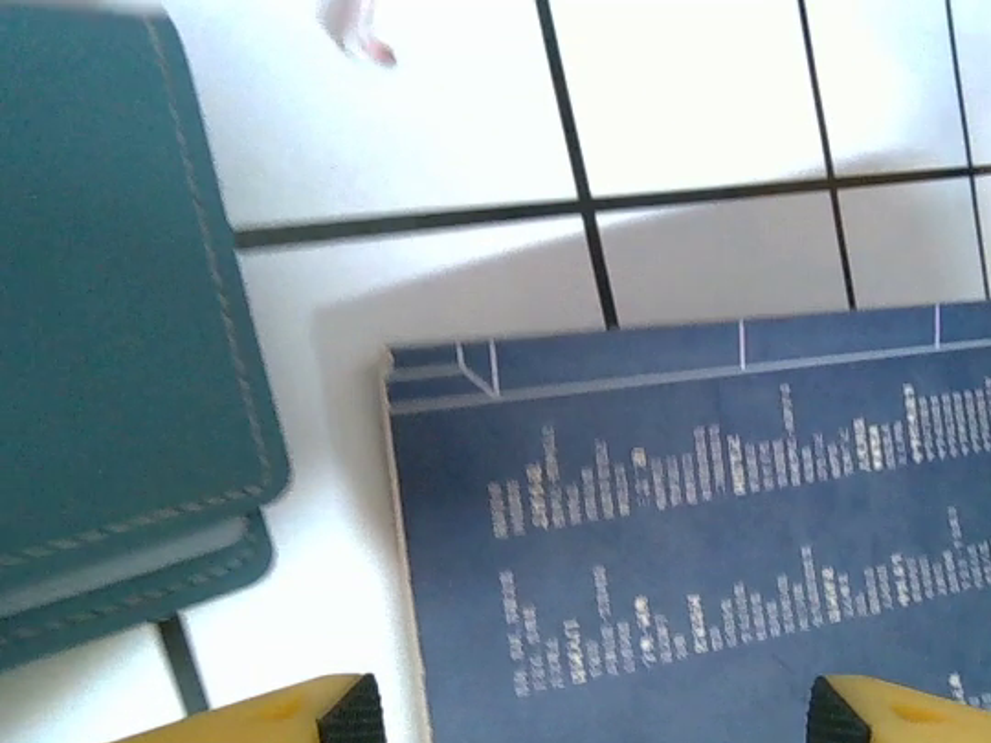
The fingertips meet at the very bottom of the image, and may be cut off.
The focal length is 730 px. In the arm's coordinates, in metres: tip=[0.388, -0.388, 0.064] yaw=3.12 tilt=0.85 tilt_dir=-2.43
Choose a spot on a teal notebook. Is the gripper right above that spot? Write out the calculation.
Teal notebook: at (144, 463)
Where the gripper would land: (446, 656)
Gap right in the picture ≈ -0.047 m
Gap up in the picture ≈ 0.031 m
Picture right, in the arm's axes = (cos(yaw), sin(yaw)) = (cos(3.12), sin(3.12)) = (-1.000, 0.022)
Picture up, in the arm's axes = (-sin(yaw), cos(yaw)) = (-0.022, -1.000)
Move = gap right · picture right + gap up · picture up = -0.047 · (-1.000, 0.022) + 0.031 · (-0.022, -1.000) = (0.046, -0.032) m
Target = tip + move = (0.388, -0.388) + (0.046, -0.032) = (0.434, -0.420) m
Length of the move = √(0.046² + (-0.032)²) = 0.056 m
Lined up (within 0.02 m)? 0.056 ≥ 0.02, so no
